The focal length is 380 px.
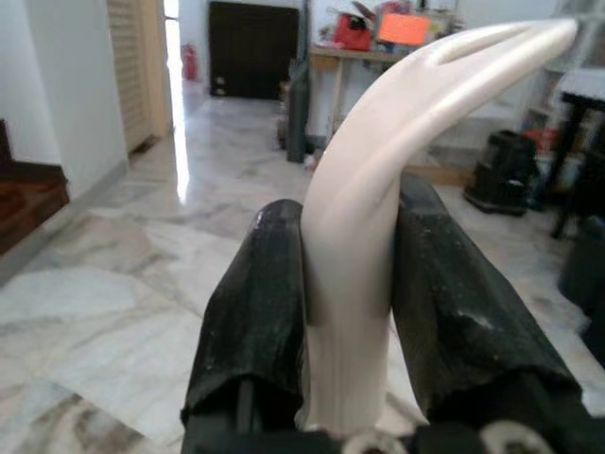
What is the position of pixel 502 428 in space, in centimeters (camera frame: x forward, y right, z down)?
(8.3, 4.4, 4.5)

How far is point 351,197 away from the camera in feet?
0.221

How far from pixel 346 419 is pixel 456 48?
0.088m

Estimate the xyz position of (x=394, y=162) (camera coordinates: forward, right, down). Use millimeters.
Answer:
(64, 15, -10)

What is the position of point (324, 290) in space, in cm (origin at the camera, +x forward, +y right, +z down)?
(7.8, 0.5, 1.4)

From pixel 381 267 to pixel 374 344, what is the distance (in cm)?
2.4

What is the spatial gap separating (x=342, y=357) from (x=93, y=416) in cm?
97.1

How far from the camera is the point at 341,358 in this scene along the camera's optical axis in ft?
0.282

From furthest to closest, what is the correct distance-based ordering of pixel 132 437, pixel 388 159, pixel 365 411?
pixel 132 437 → pixel 365 411 → pixel 388 159

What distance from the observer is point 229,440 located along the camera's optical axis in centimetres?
9.2

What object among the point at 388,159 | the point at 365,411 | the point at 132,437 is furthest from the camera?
the point at 132,437

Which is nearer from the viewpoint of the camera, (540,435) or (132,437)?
(540,435)

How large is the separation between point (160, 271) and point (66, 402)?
51.3 cm

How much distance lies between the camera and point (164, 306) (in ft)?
3.809

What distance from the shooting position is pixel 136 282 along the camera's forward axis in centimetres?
125.2

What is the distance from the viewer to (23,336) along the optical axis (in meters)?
1.010

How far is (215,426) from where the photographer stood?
0.291ft

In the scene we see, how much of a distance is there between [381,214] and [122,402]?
0.995 meters

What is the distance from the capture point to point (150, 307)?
1151 mm

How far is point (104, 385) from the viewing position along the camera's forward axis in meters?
0.902

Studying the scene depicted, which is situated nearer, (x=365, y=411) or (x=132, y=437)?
(x=365, y=411)
